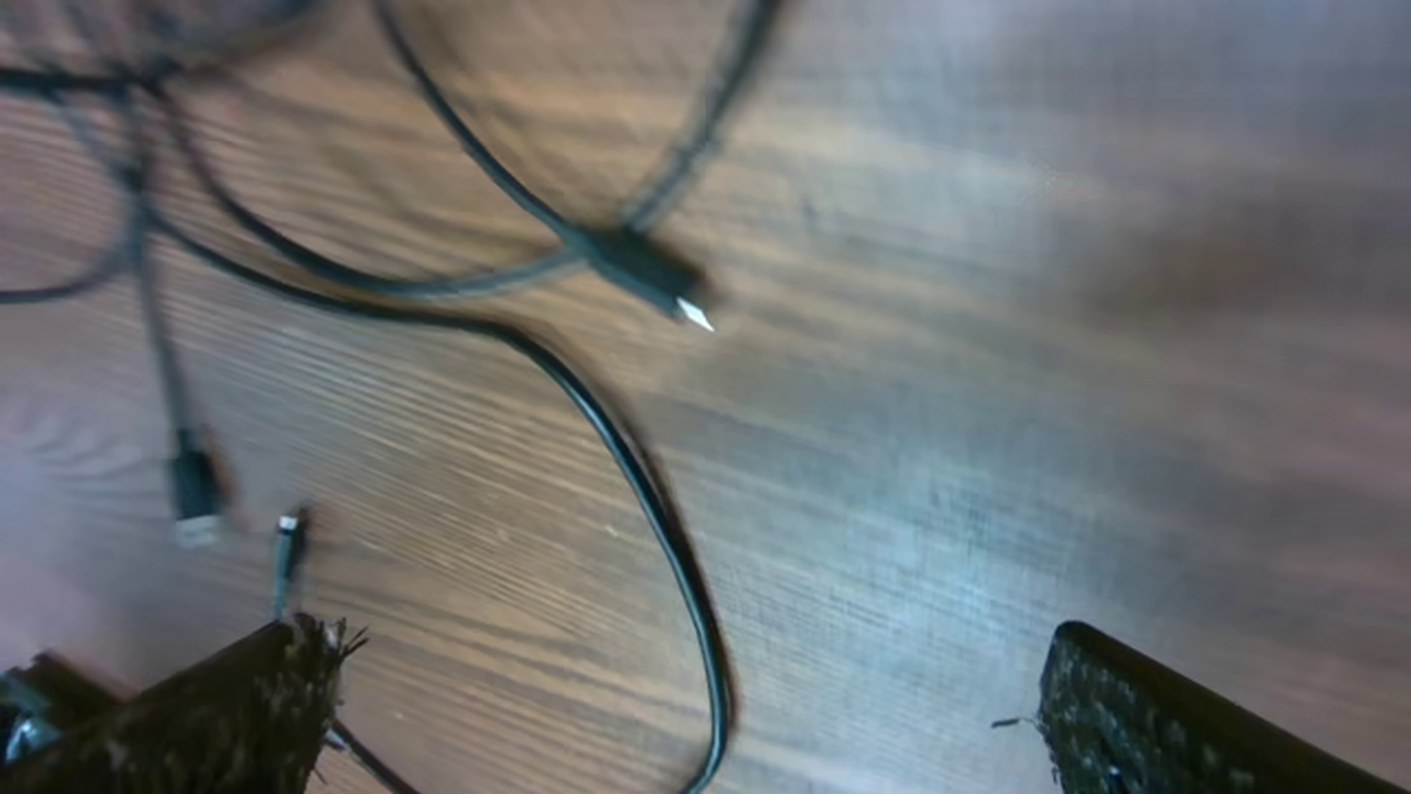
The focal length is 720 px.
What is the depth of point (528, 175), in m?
0.177
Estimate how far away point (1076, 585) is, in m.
0.152
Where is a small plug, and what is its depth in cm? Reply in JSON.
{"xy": [633, 263], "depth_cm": 16.7}
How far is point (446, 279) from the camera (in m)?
0.200
